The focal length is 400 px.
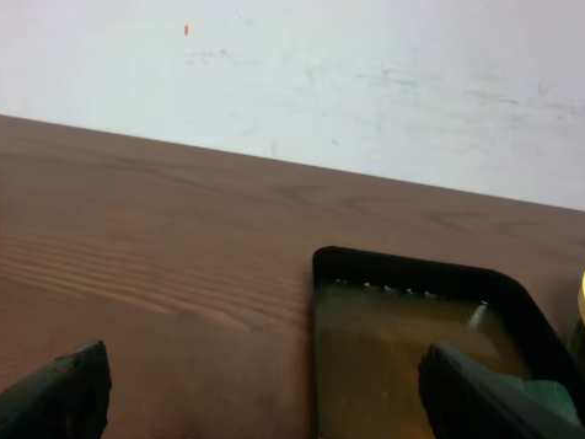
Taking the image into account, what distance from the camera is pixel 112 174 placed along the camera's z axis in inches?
19.58

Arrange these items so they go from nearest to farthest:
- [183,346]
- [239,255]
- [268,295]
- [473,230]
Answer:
[183,346]
[268,295]
[239,255]
[473,230]

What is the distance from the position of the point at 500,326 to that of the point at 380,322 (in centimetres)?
10.9

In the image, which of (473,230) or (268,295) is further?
(473,230)

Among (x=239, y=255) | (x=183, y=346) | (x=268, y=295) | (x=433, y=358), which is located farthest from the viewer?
(x=239, y=255)

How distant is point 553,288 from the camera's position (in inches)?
16.91

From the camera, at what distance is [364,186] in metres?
0.576

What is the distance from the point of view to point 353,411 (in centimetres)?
26.2

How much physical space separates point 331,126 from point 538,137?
0.280 m

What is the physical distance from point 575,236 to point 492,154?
5.87 inches

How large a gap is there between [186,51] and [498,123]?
1.427 ft

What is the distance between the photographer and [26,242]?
357 millimetres

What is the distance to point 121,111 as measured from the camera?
1.937 feet

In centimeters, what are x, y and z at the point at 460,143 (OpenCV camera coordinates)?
(23.3, -10.7, 57.2)

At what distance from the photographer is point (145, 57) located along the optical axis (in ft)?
1.794

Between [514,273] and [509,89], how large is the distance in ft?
0.811

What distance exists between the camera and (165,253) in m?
0.377

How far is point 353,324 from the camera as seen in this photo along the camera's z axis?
0.330m

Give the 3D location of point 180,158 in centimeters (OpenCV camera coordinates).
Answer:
(-16.3, -8.9, 56.7)

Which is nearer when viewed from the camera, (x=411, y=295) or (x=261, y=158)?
(x=411, y=295)

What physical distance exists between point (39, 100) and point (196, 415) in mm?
570

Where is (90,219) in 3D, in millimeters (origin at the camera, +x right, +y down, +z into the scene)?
(-213, 0, 406)

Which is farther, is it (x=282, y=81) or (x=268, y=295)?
(x=282, y=81)
